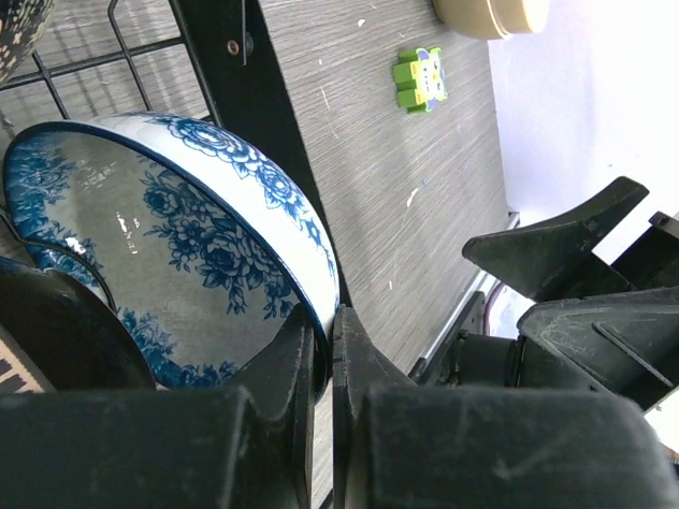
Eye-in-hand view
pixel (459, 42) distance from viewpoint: 530 millimeters.
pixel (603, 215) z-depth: 299 millimeters.
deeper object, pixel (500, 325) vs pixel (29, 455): Pixel (500, 325).
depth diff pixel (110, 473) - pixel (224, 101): -206 millimeters.
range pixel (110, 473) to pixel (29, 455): 6 millimeters.
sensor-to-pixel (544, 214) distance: 697 millimeters.
